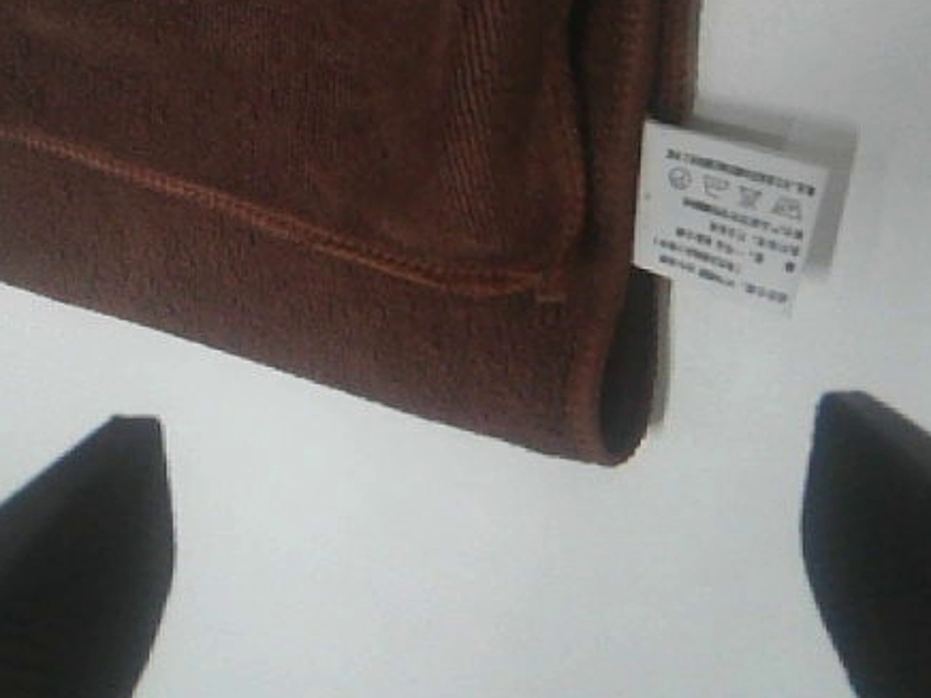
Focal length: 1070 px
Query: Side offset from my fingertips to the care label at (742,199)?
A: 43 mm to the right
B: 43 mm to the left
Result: A
